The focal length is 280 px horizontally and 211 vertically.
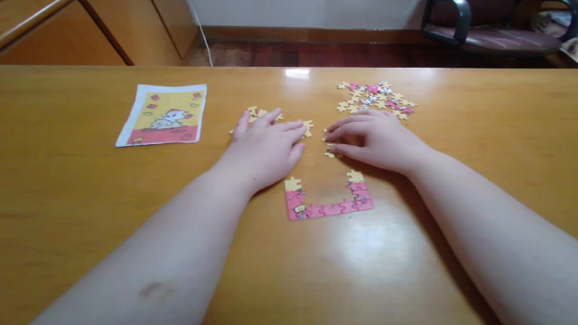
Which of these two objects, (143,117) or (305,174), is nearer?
(305,174)

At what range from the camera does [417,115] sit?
16.81 inches

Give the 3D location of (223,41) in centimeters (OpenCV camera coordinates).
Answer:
(-44.2, -104.9, 168.1)

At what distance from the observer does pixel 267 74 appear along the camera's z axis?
48.3 cm

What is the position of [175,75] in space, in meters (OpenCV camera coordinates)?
(-0.205, -0.205, 0.478)

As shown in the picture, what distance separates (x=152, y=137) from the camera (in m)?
0.408

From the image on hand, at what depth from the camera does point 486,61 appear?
54.33 inches

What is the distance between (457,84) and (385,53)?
1367 millimetres

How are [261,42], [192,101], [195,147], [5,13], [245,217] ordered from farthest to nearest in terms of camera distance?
1. [261,42]
2. [5,13]
3. [192,101]
4. [195,147]
5. [245,217]

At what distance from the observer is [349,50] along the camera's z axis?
1610mm

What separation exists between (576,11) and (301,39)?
4.581ft

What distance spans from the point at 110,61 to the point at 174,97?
2.227 ft

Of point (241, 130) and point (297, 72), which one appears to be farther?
point (297, 72)

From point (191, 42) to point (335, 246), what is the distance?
1.667 meters

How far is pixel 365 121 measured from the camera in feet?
1.148

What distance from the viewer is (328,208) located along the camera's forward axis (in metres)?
0.354

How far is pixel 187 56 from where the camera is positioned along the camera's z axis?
4.848 ft

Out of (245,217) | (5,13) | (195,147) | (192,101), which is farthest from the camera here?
(5,13)

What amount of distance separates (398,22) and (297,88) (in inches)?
66.46

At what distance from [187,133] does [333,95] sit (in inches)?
9.49

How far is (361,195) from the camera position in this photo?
360 mm

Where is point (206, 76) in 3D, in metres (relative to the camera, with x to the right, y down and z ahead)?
(-0.149, -0.201, 0.476)

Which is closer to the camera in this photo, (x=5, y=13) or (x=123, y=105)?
(x=123, y=105)
